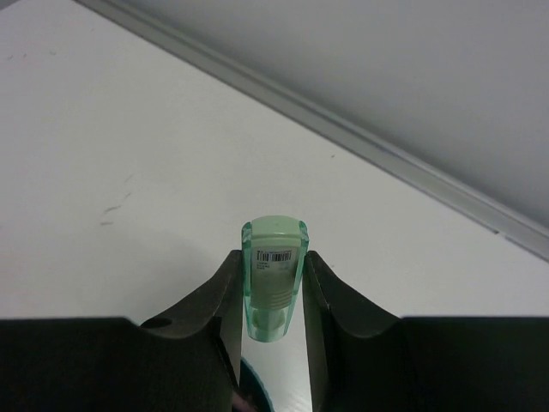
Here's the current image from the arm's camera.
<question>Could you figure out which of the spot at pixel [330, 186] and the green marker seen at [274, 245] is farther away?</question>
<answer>spot at pixel [330, 186]</answer>
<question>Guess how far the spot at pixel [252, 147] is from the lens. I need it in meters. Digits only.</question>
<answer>0.405</answer>
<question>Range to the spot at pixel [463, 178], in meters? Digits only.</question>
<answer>0.435</answer>
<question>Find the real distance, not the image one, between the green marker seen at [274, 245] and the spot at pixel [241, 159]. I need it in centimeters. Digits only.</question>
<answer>27.8</answer>
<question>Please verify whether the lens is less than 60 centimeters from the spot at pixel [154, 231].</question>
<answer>Yep</answer>
